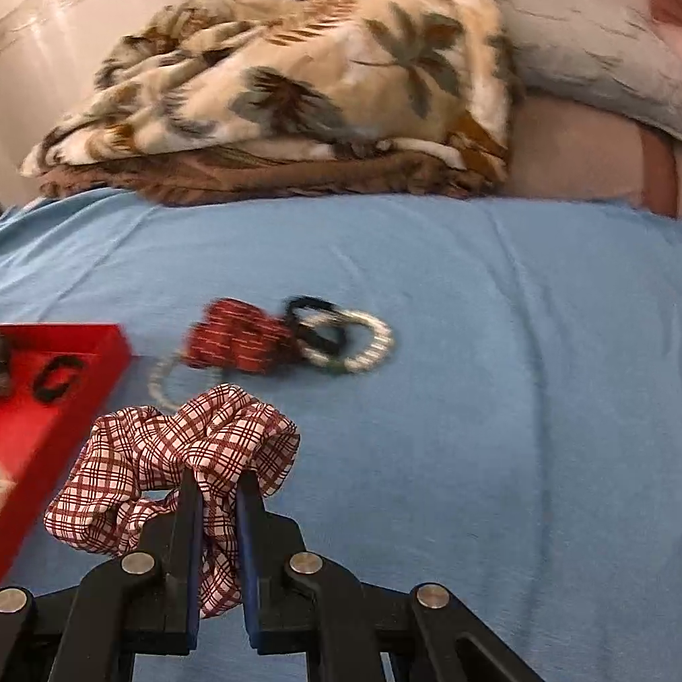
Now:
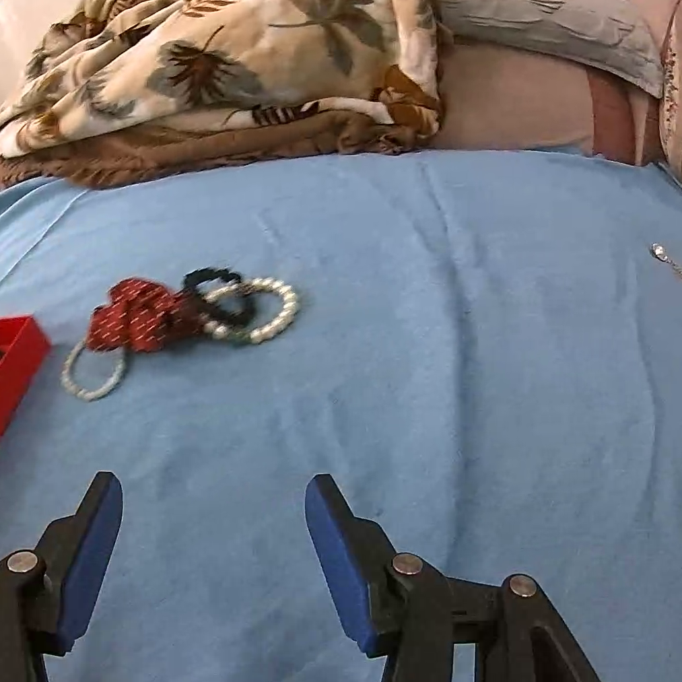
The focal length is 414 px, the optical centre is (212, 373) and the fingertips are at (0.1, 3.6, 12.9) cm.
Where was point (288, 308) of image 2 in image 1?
[383, 342]
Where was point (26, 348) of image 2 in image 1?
[112, 356]
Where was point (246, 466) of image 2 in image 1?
[349, 492]
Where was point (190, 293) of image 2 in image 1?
[289, 319]
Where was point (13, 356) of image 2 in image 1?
[98, 363]
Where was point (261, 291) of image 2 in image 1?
[355, 323]
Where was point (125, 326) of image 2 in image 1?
[226, 345]
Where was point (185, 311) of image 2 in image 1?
[288, 335]
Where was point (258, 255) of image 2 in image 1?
[342, 287]
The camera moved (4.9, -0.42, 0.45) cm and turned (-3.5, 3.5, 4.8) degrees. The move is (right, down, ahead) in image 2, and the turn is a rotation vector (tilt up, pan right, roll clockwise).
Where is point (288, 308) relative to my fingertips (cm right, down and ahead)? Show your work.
In image 1: (383, 342)
Lens distortion: too large to triangulate
Estimated depth ~ 28.6 cm
Right of the camera = (x - centre x) * depth / focal length = (288 - 212) * 28.6 / 414 = 5.3 cm
Down from the camera = (y - centre y) * depth / focal length = (308 - 373) * 28.6 / 414 = -4.5 cm
Offset = (right, down, depth) - fingertips = (5.3, -4.5, 28.6) - (0.1, 3.6, 12.9) = (5.2, -8.1, 15.7) cm
Is that point where the fingertips would close? no
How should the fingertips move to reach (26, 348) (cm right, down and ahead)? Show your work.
In image 1: (112, 356)
Lens distortion: too large to triangulate
Estimated depth ~ 31.7 cm
Right of the camera ~ -15.4 cm
Down from the camera ~ -2.1 cm
Offset = (right, down, depth) - fingertips = (-15.4, -2.1, 31.7) - (0.1, 3.6, 12.9) = (-15.5, -5.7, 18.8) cm
Is that point where the fingertips would close? no
